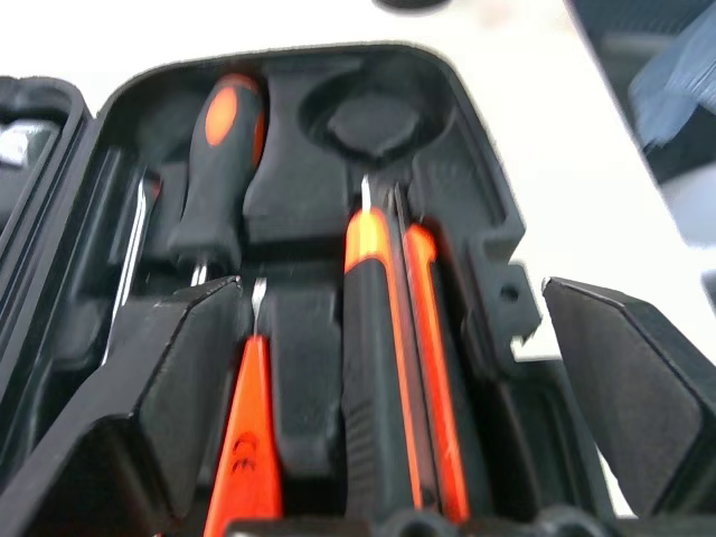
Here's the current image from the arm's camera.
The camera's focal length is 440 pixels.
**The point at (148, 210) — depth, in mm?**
147 millimeters

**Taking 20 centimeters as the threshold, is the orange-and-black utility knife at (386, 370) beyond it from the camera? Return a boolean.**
false

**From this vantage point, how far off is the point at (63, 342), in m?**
0.118 meters

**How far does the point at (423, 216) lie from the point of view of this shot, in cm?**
13.6 centimeters

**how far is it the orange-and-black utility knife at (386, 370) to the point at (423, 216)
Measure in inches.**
2.3 inches

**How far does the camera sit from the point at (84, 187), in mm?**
144 millimeters

